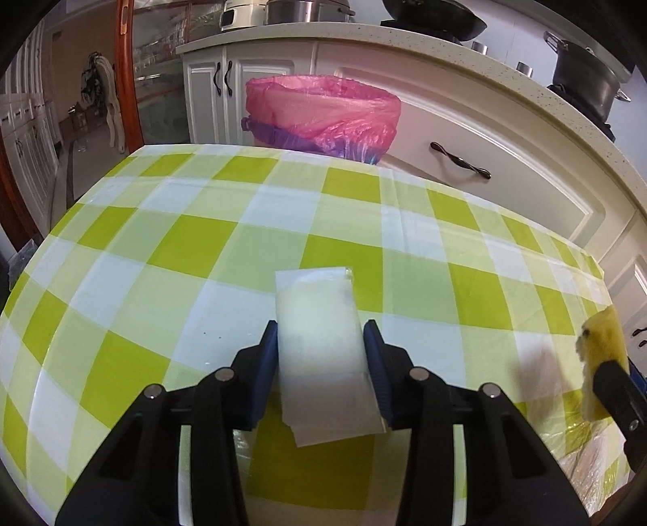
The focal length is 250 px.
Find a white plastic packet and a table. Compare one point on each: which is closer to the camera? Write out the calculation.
White plastic packet: pixel (323, 348), depth ≈ 11.0 cm
Table: pixel (161, 259), depth ≈ 15.5 cm
Compare the depths: 11.0 < 15.5
Closer to the camera: white plastic packet
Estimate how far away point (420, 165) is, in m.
0.445
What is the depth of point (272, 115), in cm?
27.7
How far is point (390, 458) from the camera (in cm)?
9.3
